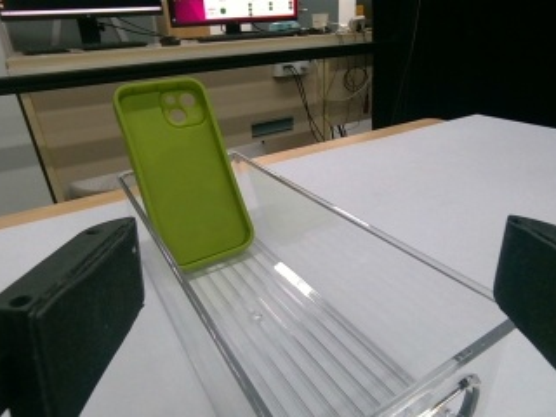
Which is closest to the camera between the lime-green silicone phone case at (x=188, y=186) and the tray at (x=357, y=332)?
The tray.
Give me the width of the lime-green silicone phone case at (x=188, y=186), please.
7.5 cm.
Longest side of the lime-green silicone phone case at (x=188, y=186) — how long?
15.2 cm.
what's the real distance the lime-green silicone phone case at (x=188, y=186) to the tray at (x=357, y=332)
16.9 cm.
